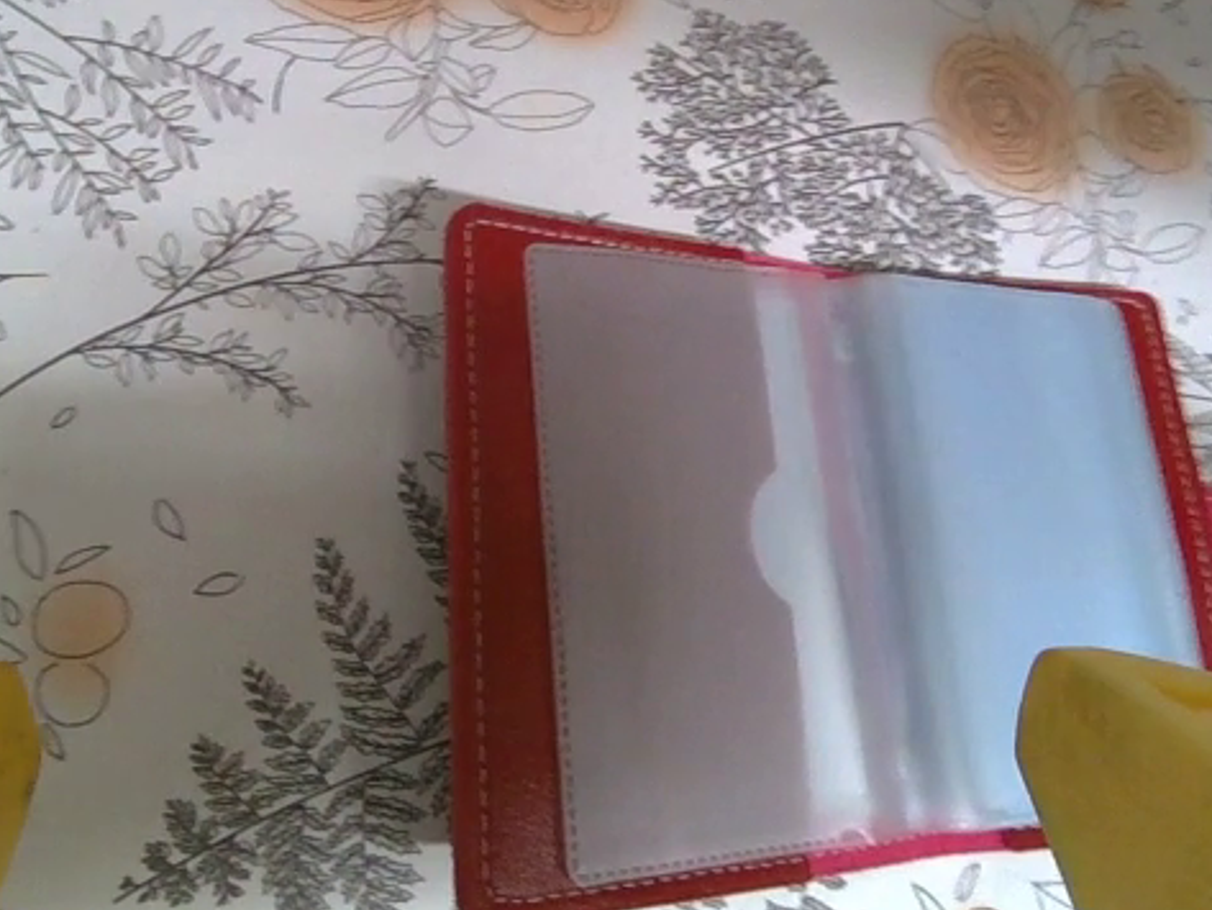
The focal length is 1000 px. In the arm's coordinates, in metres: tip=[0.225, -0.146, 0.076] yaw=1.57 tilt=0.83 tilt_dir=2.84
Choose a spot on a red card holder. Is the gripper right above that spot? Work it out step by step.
Red card holder: pixel (513, 877)
Going straight down, the gripper lands at: (397, 693)
Offset right in the image ≈ 0.013 m
Offset up in the image ≈ -0.024 m
Image right, in the arm's axes = (cos(yaw), sin(yaw)) = (cos(1.57), sin(1.57)) = (0.001, 1.000)
Image up, in the arm's axes = (-sin(yaw), cos(yaw)) = (-1.000, 0.001)
Move = offset right × image right + offset up × image up = 0.013 × (0.001, 1.000) + (-0.024) × (-1.000, 0.001) = (0.024, 0.013) m
Goal = tip + move = (0.225, -0.146) + (0.024, 0.013) = (0.249, -0.133) m
Distance to move = √(0.024² + 0.013²) = 0.027 m
Lined up (within 0.02 m)? 0.027 ≥ 0.02, so no
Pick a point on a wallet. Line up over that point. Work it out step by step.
Wallet: pixel (782, 513)
Going straight down, the gripper lands at: (397, 693)
Offset right in the image ≈ 0.064 m
Offset up in the image ≈ 0.028 m
Image right, in the arm's axes = (cos(yaw), sin(yaw)) = (cos(1.57), sin(1.57)) = (0.001, 1.000)
Image up, in the arm's axes = (-sin(yaw), cos(yaw)) = (-1.000, 0.001)
Move = offset right × image right + offset up × image up = 0.064 × (0.001, 1.000) + 0.028 × (-1.000, 0.001) = (-0.028, 0.064) m
Goal = tip + move = (0.225, -0.146) + (-0.028, 0.064) = (0.197, -0.082) m
Distance to move = √((-0.028)² + 0.064²) = 0.070 m
Lined up before moving (within 0.02 m)? 0.070 ≥ 0.02, so no
